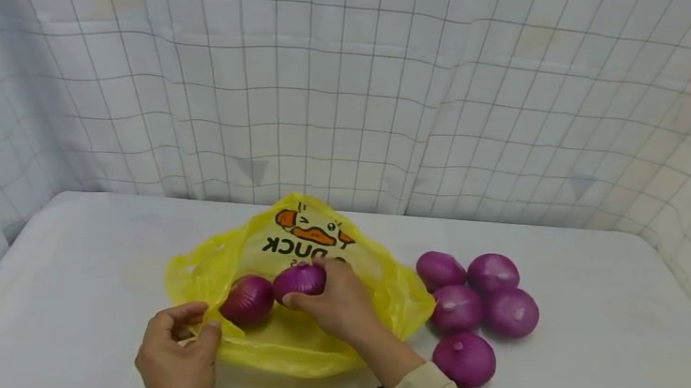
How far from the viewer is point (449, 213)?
2.713 ft

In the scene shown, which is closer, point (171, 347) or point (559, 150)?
point (171, 347)

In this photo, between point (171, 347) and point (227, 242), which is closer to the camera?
point (171, 347)

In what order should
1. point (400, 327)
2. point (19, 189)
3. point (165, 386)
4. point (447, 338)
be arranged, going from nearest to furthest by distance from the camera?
1. point (165, 386)
2. point (400, 327)
3. point (447, 338)
4. point (19, 189)

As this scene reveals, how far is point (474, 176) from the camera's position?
782 mm

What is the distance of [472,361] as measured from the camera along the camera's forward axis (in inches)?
19.97

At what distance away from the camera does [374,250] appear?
55.3 centimetres

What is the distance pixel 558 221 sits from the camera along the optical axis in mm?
846

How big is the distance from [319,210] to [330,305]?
178mm

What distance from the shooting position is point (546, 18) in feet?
1.996

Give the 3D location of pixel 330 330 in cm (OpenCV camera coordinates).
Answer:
(-1.5, 15.6, 45.4)

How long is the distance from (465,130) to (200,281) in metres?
0.474

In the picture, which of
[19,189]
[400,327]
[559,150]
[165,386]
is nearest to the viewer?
[165,386]

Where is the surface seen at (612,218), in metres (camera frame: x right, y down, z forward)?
(0.492, 0.050, 0.809)

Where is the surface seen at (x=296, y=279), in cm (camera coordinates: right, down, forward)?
(-6.0, 11.7, 54.6)

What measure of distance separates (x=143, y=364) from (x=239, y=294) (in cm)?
16.4

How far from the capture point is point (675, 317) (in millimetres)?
665

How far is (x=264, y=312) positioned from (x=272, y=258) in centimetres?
11.5

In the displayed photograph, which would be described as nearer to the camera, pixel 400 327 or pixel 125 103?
pixel 400 327

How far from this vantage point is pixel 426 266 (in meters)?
0.639

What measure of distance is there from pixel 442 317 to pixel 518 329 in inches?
4.00

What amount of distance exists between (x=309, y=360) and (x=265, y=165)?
0.393 m

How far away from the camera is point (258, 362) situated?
0.453 metres
